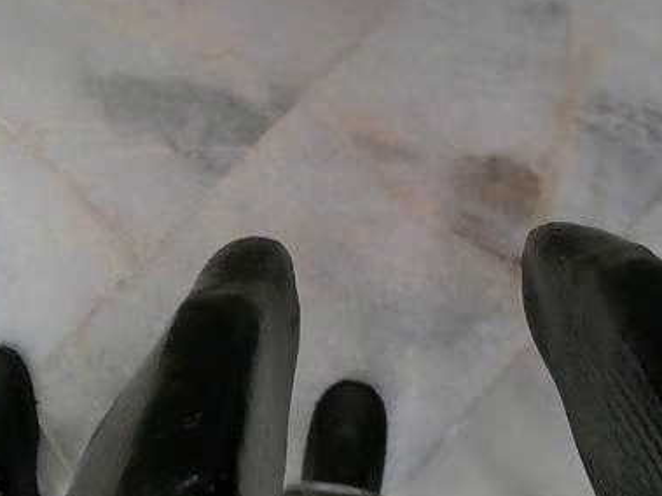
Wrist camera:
pixel (151, 179) observed depth (centimeters): 69.2
distance between the marble floor at (306, 46) and pixel (643, 72) (centimeters): 33.4
d(pixel (420, 399), pixel (112, 322)) (centimeters): 29.6
pixel (133, 41) to pixel (18, 482) straight line (centimeters): 42.4
depth at the marble floor at (306, 46) (centimeters): 69.7
Distance (pixel (151, 179), pixel (67, 165)) (centimeters): 8.7
